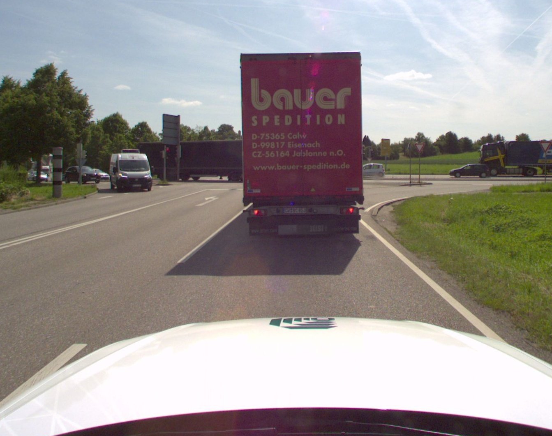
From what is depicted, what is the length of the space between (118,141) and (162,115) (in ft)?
152

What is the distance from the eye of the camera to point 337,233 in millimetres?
8905

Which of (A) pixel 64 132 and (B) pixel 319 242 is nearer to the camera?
(B) pixel 319 242

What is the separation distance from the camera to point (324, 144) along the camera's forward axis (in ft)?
27.6

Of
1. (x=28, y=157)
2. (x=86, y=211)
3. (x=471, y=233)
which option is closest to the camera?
(x=471, y=233)

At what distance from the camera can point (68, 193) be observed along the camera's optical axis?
2141 centimetres

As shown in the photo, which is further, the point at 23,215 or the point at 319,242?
the point at 23,215

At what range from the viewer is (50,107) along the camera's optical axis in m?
31.1

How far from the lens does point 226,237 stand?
8.97 m

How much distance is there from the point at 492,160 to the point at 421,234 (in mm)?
42470

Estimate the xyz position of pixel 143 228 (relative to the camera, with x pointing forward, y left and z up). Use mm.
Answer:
(10390, 3331, -220)

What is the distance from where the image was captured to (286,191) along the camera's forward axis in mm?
8513

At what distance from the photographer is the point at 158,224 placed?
36.1 ft

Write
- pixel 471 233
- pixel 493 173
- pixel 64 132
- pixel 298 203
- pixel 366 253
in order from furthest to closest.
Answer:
1. pixel 493 173
2. pixel 64 132
3. pixel 298 203
4. pixel 471 233
5. pixel 366 253

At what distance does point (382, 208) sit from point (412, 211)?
1197 millimetres

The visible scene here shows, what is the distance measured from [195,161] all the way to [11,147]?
15.0 metres

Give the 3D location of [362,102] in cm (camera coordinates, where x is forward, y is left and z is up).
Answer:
(806, -182, 239)

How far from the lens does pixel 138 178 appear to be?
25.1 meters

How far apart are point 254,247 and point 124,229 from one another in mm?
4099

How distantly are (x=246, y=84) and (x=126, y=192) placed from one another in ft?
61.5

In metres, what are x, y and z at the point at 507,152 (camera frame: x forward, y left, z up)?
(43.51, -26.42, 7.35)

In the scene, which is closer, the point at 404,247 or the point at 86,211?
the point at 404,247

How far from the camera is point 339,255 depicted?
686cm
